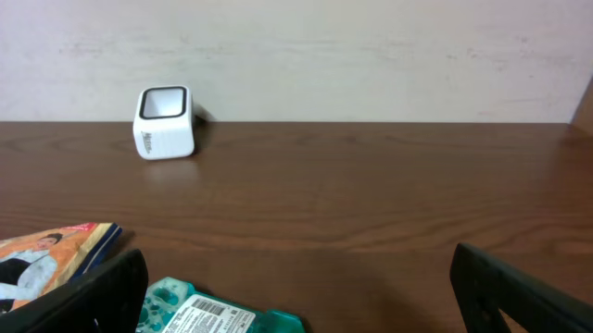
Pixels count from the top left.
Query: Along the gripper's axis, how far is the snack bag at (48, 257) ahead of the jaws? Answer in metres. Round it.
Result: 0.12 metres
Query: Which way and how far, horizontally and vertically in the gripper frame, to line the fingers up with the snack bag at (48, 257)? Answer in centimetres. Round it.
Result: left by 20 centimetres; down by 10 centimetres
